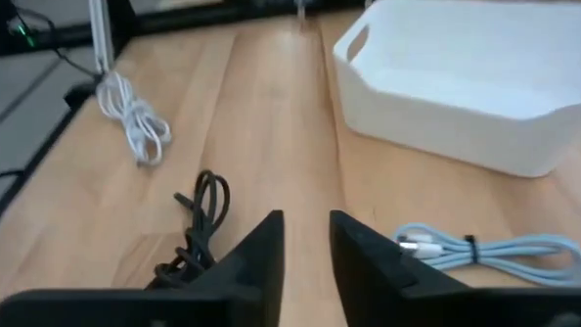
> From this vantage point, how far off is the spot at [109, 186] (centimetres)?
31.1 centimetres or so.
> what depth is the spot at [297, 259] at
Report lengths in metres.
Approximately 0.235 metres.
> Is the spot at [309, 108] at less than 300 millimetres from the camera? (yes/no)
No.
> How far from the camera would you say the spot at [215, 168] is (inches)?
It's roughly 12.2 inches from the lens.
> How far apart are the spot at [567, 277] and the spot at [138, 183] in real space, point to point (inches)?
approx 13.5 inches
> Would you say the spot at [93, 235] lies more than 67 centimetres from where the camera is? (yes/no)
No.
